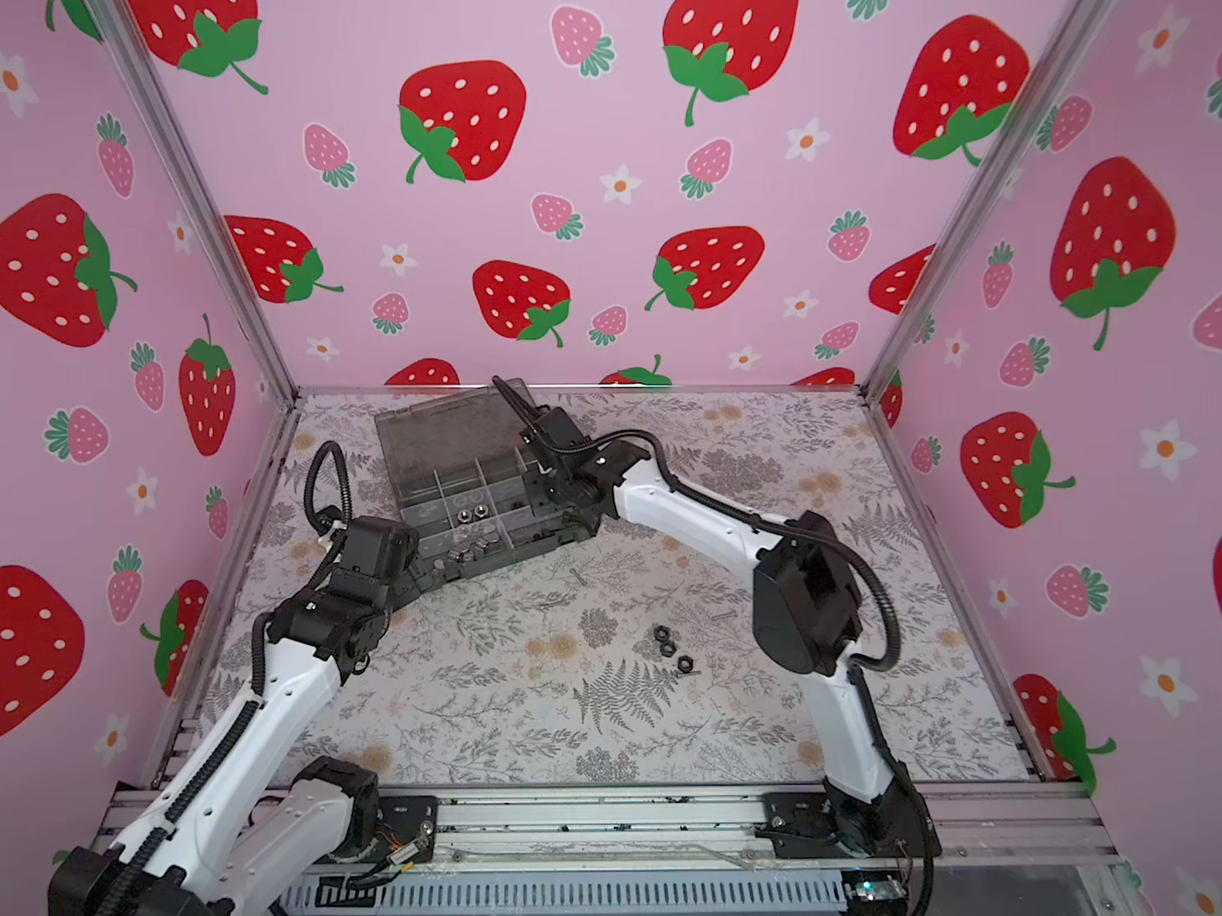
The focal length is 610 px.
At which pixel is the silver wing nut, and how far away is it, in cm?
(462, 556), 98.2 cm
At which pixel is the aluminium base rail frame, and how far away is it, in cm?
(486, 851), 74.4 cm
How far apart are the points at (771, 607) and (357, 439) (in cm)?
84.5
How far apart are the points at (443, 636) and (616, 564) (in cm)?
29.3
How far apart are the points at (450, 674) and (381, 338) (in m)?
0.637
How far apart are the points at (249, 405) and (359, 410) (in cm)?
20.4
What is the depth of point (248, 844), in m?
0.530
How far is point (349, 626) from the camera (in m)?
0.549
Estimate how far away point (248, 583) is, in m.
0.978
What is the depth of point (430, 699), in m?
0.859
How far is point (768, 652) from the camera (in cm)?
58.3
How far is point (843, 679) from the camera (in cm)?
58.1
